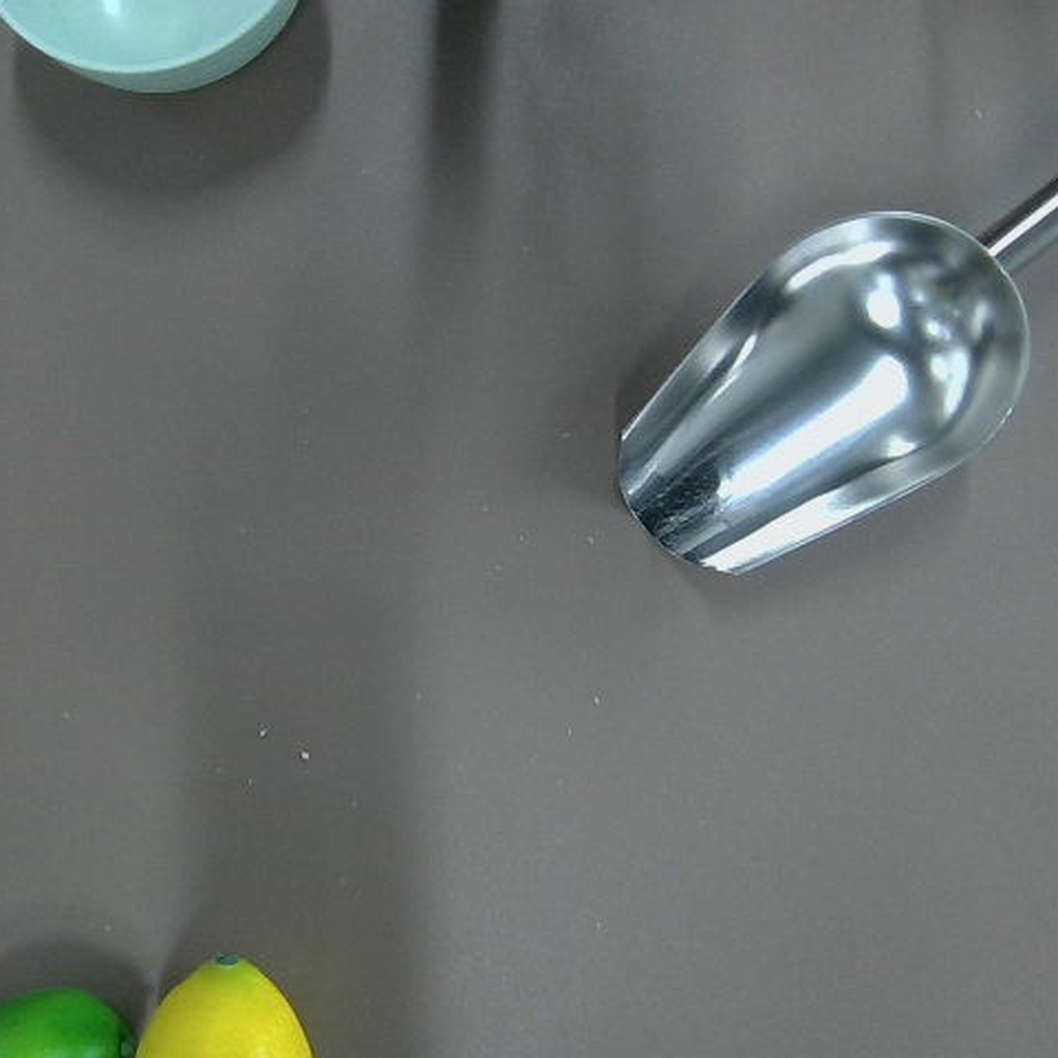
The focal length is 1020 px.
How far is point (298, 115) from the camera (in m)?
0.421
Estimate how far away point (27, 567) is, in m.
0.422
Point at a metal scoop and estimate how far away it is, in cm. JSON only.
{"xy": [869, 362], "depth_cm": 37.2}
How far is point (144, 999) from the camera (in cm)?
40.9
